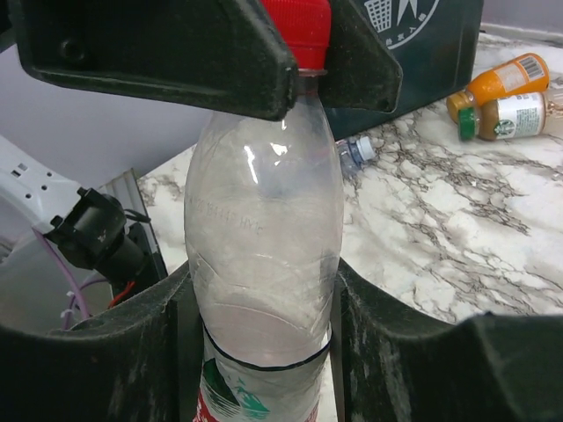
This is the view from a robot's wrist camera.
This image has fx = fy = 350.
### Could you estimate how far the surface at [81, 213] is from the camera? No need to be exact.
42 cm.

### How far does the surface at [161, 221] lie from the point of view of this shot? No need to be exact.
It's roughly 59 cm from the lens.

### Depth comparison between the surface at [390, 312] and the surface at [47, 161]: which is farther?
The surface at [47, 161].

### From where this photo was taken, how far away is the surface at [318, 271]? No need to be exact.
The surface at [318, 271] sits about 10 cm away.

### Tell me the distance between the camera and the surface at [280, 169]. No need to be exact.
The camera is 9 cm from the surface at [280, 169].

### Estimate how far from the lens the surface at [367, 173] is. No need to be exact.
50 cm, roughly.

